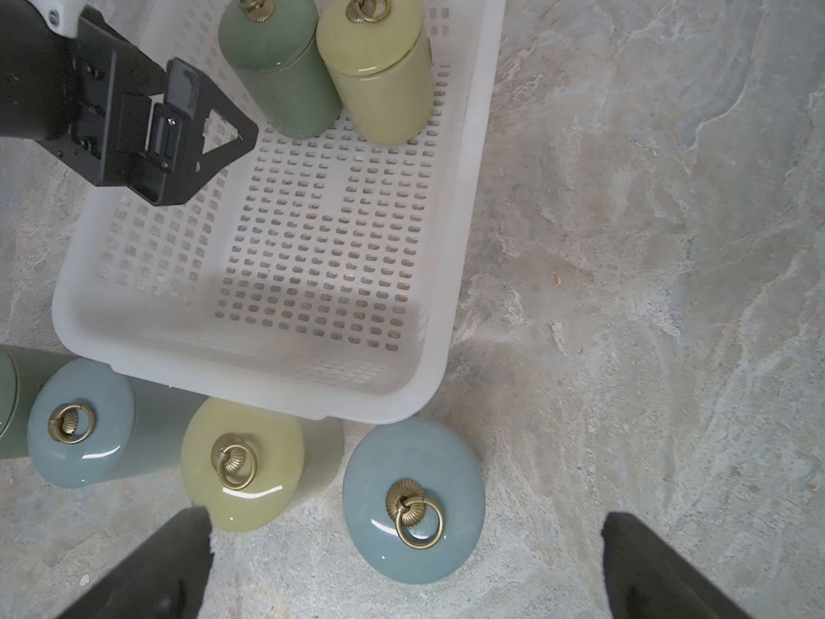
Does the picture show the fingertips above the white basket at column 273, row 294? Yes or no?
No.

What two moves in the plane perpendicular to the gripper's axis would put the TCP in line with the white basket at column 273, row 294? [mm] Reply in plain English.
The alignment correction needed for the white basket at column 273, row 294 in the end effector's frame is 119 millimeters left and 77 millimeters down.

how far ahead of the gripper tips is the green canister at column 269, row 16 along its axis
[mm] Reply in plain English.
The axial distance from the jaws to the green canister at column 269, row 16 is 297 millimeters.

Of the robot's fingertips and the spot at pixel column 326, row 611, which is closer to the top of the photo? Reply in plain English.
The robot's fingertips are nearer the top of the photo than the spot at pixel column 326, row 611.

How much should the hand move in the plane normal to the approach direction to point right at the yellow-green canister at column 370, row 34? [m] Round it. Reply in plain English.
The in-plane displacement from the gripper axis to the yellow-green canister at column 370, row 34 amounts to 0.03 meters left and 0.11 meters up.

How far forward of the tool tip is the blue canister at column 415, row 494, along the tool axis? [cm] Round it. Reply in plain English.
The gripper's remaining advance to be level with the blue canister at column 415, row 494 is 9 centimeters.

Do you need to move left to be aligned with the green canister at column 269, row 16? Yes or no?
Yes.

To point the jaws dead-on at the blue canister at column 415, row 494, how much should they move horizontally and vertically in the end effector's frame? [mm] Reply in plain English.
The in-plane displacement from the gripper axis to the blue canister at column 415, row 494 amounts to 5 millimeters right and 97 millimeters down.

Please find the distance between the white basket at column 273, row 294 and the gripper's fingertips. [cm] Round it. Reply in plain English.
The separation between the fingertips and the white basket at column 273, row 294 measures 30 centimeters.

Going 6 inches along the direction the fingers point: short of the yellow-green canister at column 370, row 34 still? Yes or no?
Yes.

